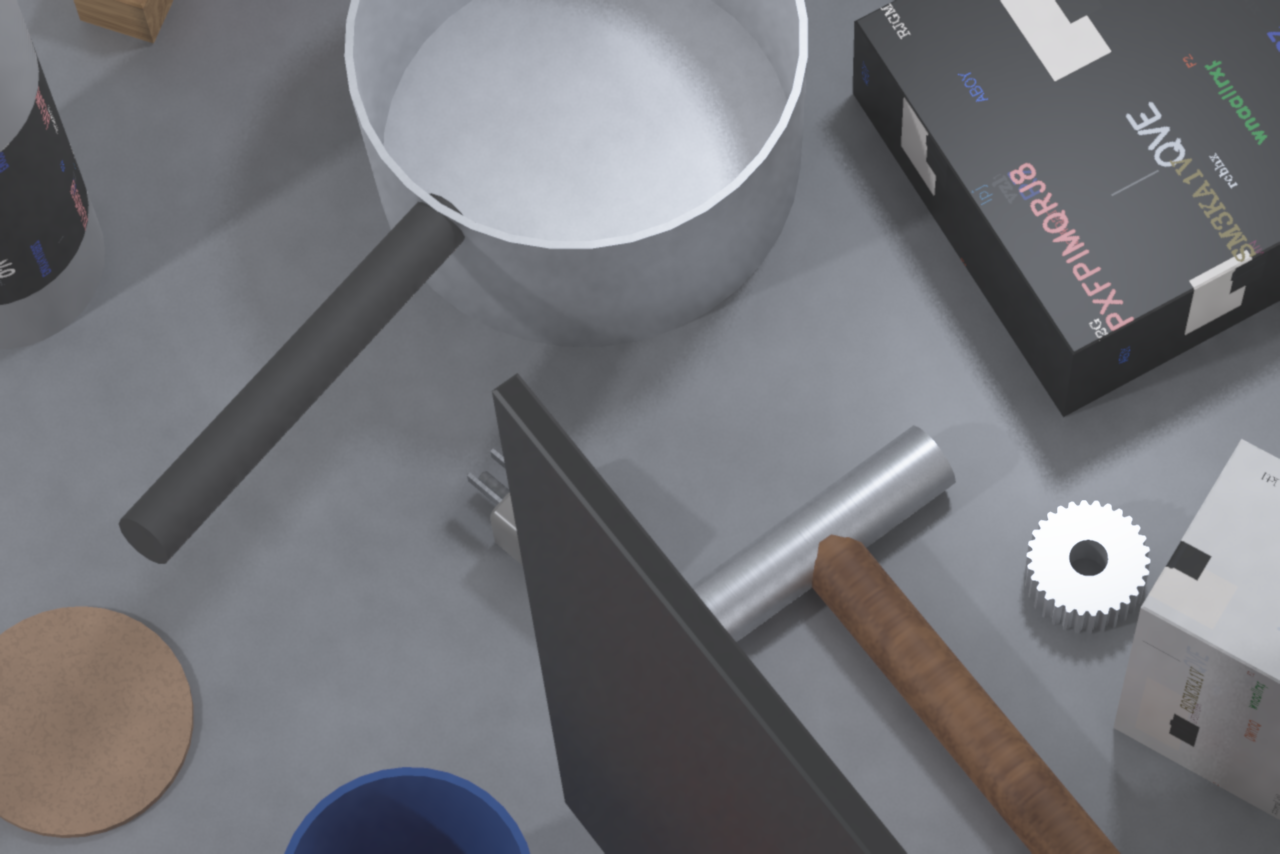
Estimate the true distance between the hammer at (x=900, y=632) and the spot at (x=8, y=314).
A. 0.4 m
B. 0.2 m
A
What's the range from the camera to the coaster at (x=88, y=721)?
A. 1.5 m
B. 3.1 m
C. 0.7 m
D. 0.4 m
A
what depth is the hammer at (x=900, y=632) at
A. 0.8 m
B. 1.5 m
B
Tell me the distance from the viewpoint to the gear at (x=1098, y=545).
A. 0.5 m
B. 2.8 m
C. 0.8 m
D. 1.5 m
D
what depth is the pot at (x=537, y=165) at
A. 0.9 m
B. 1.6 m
B
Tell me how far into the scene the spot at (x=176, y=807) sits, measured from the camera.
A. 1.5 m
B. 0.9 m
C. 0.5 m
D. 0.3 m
A
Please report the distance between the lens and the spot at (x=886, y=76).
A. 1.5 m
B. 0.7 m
A
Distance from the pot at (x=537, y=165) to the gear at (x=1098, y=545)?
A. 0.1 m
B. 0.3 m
B
